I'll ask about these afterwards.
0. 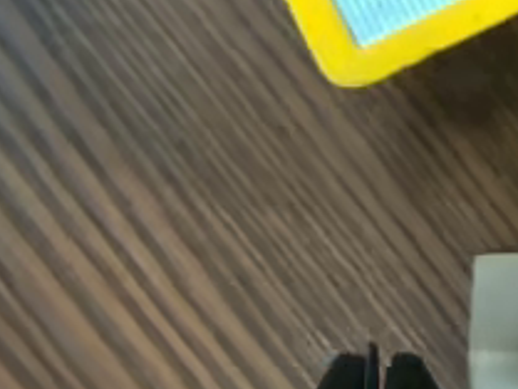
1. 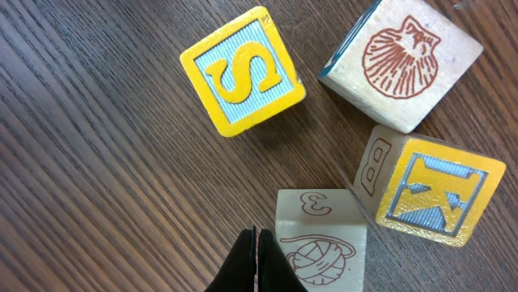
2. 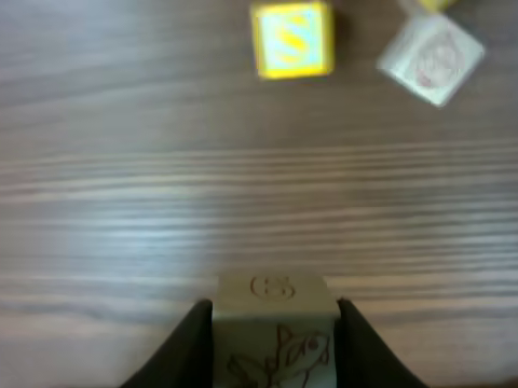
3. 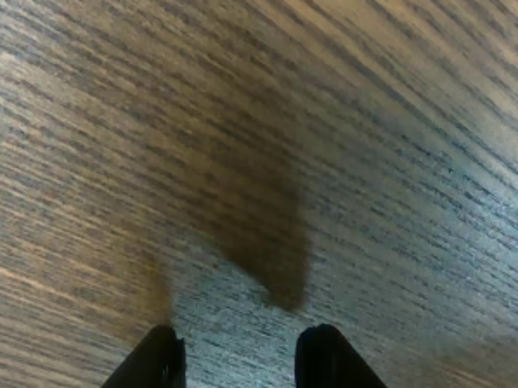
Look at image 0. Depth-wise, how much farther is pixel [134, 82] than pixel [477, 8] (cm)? 4.7 cm.
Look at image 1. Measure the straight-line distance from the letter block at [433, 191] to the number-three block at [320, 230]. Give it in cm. 3.7 cm.
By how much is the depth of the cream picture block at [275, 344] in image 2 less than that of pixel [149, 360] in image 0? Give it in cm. 5.8 cm.
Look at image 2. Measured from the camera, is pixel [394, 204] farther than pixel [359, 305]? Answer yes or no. No.
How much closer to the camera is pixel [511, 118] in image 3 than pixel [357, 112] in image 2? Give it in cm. 9.6 cm.
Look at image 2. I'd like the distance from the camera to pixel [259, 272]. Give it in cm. 24.8 cm.
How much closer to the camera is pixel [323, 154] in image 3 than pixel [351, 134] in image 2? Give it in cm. 10.7 cm.
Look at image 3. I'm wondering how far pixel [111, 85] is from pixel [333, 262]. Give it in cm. 4.9 cm.
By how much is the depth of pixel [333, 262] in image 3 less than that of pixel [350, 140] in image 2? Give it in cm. 9.8 cm.
